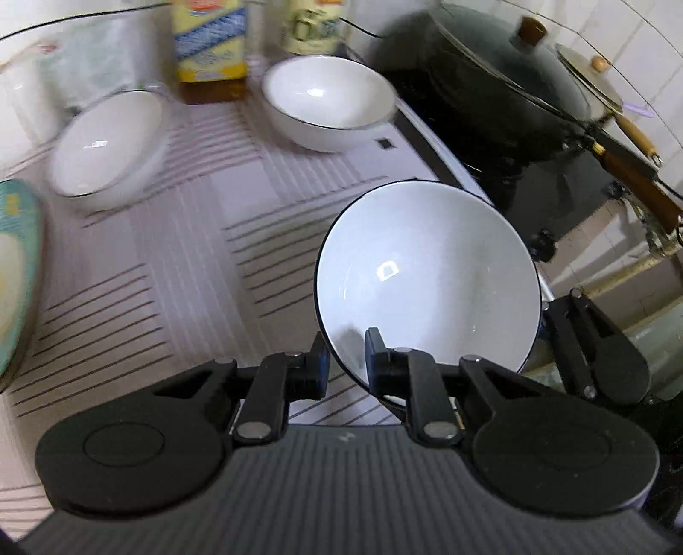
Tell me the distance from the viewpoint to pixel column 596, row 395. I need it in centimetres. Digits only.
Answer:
11.3
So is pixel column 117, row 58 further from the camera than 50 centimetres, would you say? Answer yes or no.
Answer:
No.
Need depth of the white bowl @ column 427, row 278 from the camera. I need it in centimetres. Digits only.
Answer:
18.0
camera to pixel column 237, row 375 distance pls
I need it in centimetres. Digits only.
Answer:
9.1
